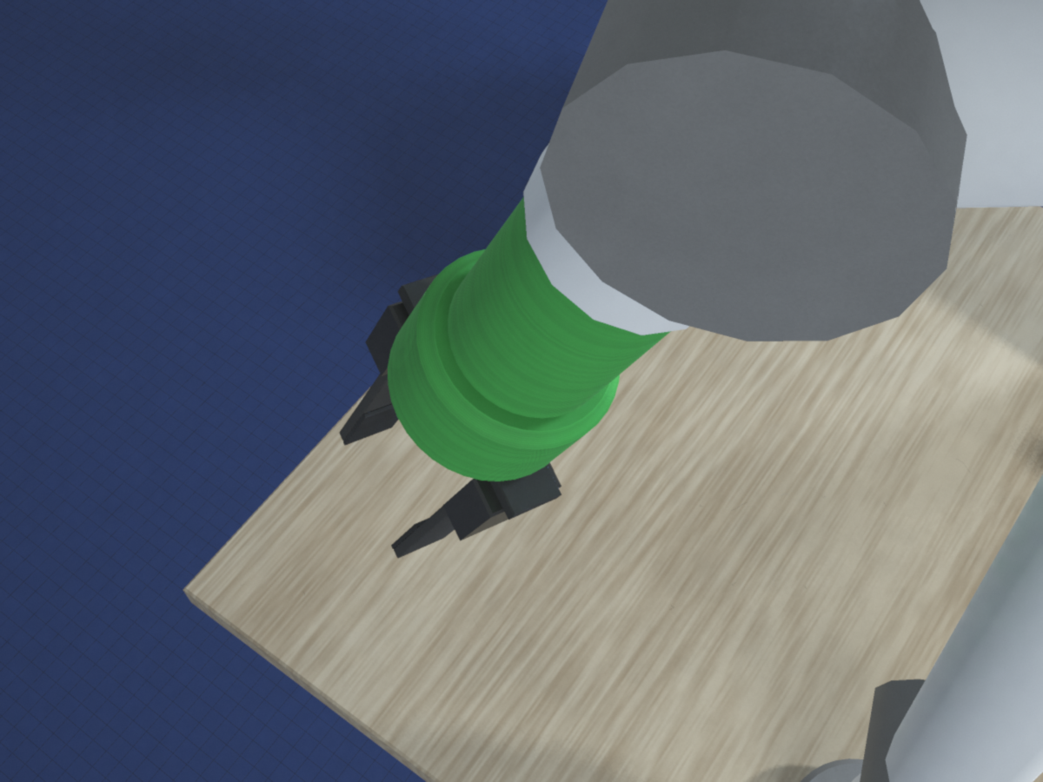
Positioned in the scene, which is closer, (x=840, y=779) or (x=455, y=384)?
(x=455, y=384)

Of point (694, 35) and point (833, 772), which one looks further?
point (833, 772)

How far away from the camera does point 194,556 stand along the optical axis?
1.816m

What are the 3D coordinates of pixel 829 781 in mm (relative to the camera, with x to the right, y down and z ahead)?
(198, 252, 740)

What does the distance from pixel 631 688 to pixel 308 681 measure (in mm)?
228

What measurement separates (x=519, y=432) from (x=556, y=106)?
2072 mm

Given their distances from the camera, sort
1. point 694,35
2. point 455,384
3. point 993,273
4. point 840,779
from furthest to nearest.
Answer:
1. point 993,273
2. point 840,779
3. point 455,384
4. point 694,35

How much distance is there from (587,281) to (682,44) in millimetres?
89

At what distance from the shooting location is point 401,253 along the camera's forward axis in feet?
7.001

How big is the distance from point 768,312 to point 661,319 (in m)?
0.045

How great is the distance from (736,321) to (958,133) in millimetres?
59

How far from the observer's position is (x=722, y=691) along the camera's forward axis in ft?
2.645

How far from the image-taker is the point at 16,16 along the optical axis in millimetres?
2471

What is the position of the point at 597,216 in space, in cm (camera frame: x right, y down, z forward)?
(1.5, -3.4, 22.7)

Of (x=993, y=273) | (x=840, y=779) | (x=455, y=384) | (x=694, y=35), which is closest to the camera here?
(x=694, y=35)

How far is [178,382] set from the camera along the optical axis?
198.6 centimetres

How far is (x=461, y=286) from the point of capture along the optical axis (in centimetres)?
34.2

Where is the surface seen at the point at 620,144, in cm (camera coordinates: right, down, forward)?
(1.8, -4.5, 20.8)

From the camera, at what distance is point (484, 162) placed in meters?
2.252

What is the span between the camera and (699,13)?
192mm

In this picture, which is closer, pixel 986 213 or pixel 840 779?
pixel 840 779

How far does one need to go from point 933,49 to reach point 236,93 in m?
2.319

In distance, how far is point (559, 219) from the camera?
231 mm
